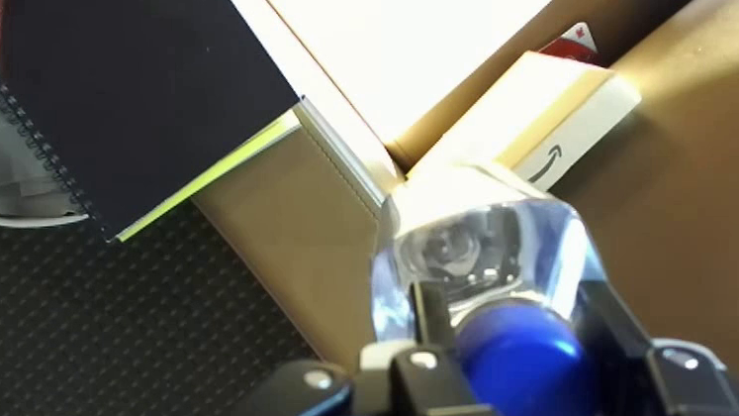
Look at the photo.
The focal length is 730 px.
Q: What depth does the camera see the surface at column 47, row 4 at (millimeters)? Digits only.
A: 433
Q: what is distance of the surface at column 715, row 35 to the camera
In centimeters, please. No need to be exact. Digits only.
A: 50
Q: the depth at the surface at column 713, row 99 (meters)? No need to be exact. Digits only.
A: 0.45
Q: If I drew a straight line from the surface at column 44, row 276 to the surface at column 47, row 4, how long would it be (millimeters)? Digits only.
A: 839
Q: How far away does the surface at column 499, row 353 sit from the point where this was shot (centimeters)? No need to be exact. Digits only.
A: 15
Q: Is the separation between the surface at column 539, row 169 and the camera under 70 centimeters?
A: yes
